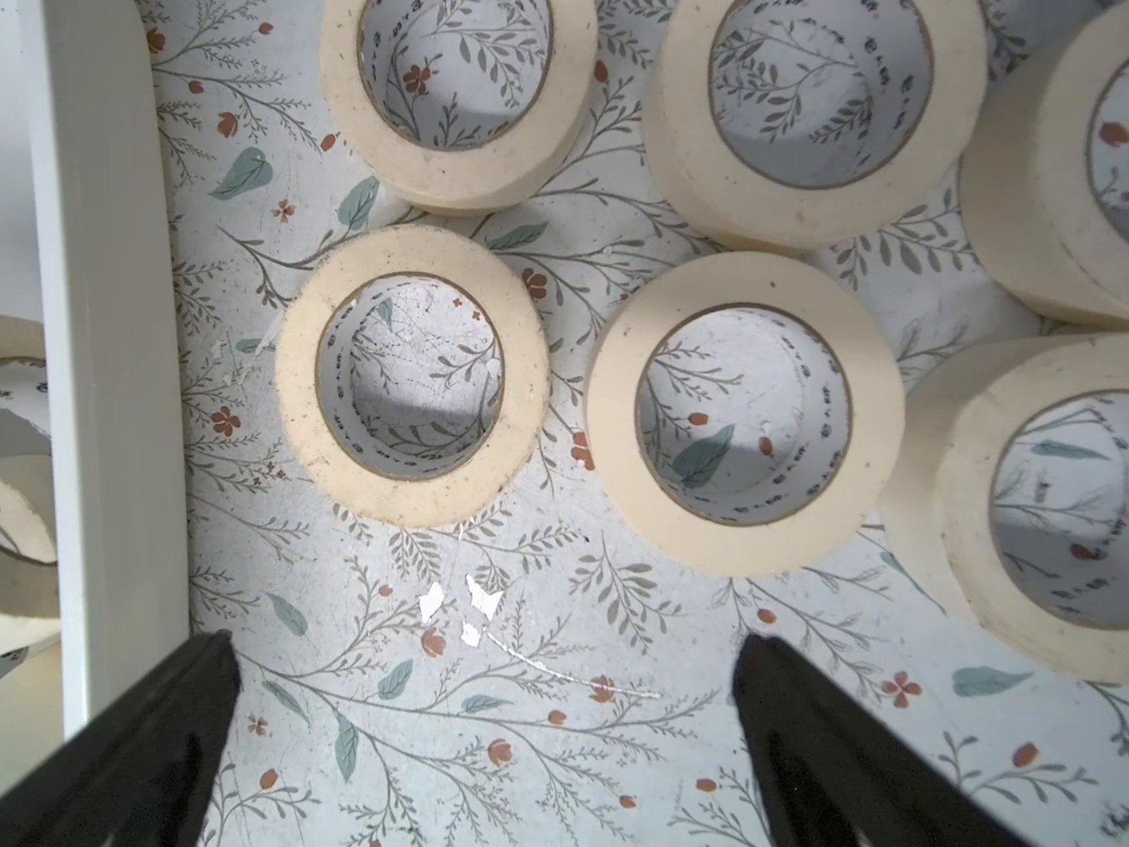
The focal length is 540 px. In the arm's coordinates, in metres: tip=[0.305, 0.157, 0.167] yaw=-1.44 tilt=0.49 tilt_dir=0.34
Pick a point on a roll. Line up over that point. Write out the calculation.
Roll: pixel (820, 73)
Going straight down, the gripper lands at: (531, 481)
Gap right in the picture ≈ 0.128 m
Gap up in the picture ≈ 0.172 m
Picture right, in the arm's axes = (cos(yaw), sin(yaw)) = (cos(-1.44), sin(-1.44)) = (0.130, -0.991)
Picture up, in the arm's axes = (-sin(yaw), cos(yaw)) = (0.991, 0.130)
Move = gap right × picture right + gap up × picture up = 0.128 × (0.130, -0.991) + 0.172 × (0.991, 0.130) = (0.187, -0.104) m
Goal = tip + move = (0.305, 0.157) + (0.187, -0.104) = (0.492, 0.053) m
Distance to move = √(0.187² + (-0.104)²) = 0.214 m
Lined up to begin with (within 0.02 m)? 0.214 ≥ 0.02, so no
